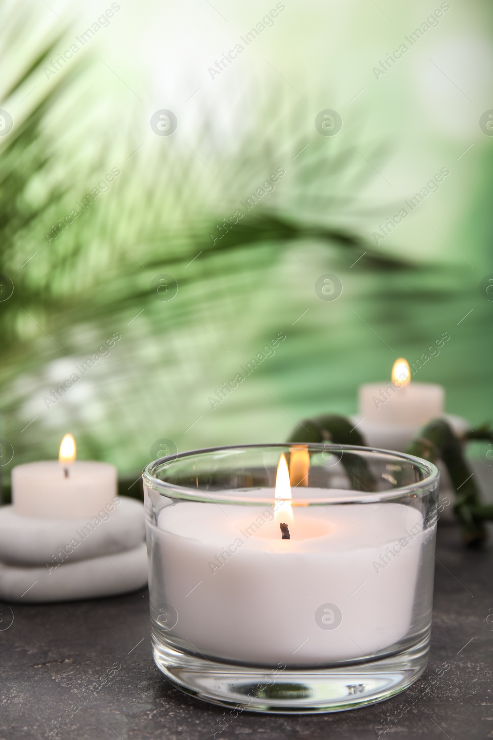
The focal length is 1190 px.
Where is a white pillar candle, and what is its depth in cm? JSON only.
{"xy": [288, 576], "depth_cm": 38.9}
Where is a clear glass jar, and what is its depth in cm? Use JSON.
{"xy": [295, 583], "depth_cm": 38.9}
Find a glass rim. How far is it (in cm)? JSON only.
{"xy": [295, 502], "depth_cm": 38.2}
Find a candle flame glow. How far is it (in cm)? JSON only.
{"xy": [283, 494], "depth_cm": 42.3}
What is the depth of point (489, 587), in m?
0.534
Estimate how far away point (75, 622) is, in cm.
49.6
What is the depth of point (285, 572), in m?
0.389
